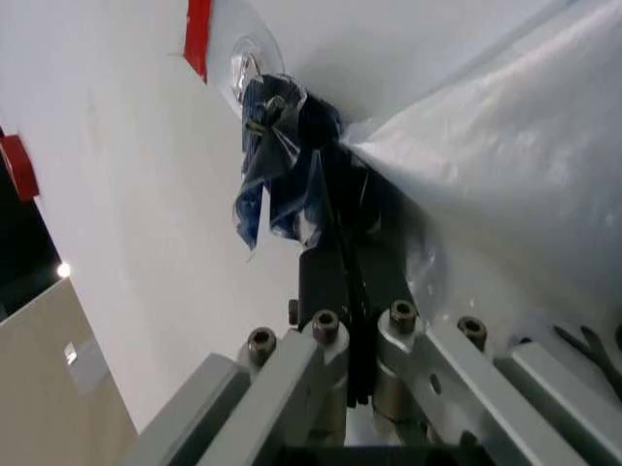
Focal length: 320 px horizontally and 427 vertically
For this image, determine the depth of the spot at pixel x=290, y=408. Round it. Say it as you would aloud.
six centimetres
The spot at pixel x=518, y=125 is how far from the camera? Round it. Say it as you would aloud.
eight centimetres
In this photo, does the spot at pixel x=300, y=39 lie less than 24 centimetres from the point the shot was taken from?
yes
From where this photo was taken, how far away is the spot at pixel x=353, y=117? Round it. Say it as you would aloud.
thirteen centimetres
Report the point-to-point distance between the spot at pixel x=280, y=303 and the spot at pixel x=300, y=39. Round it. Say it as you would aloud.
twelve centimetres
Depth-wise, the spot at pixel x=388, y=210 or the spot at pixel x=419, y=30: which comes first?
the spot at pixel x=419, y=30
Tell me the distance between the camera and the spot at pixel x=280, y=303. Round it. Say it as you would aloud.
twenty centimetres
